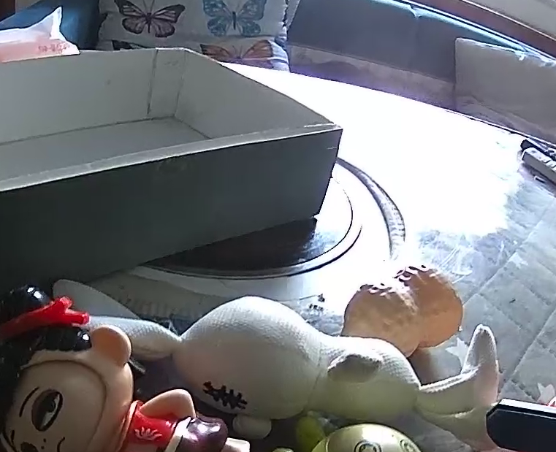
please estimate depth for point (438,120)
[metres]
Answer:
0.695m.
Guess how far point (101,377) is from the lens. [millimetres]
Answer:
155mm.
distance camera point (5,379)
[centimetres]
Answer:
15.2cm.
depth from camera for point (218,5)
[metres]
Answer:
1.627m.
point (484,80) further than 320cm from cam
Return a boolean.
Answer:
False
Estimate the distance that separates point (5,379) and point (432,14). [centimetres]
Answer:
210.8cm.
